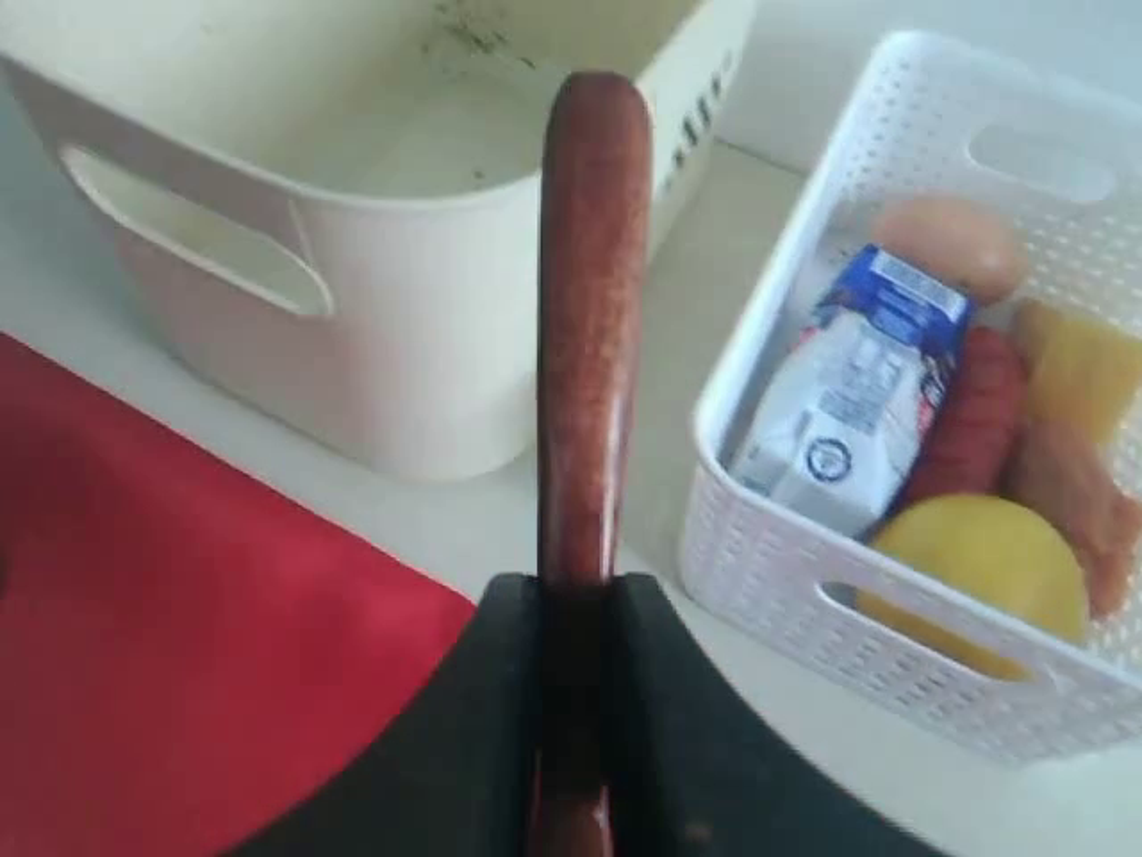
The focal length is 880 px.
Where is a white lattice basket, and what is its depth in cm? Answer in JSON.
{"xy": [941, 108], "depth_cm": 33.7}
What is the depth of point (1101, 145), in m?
0.321
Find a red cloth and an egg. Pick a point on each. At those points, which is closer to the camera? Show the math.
Red cloth: at (207, 647), depth ≈ 26.7 cm
Egg: at (950, 236), depth ≈ 34.3 cm
Compare the depths: 26.7 < 34.3
Answer: red cloth
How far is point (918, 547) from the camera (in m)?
0.255
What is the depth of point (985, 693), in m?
0.240
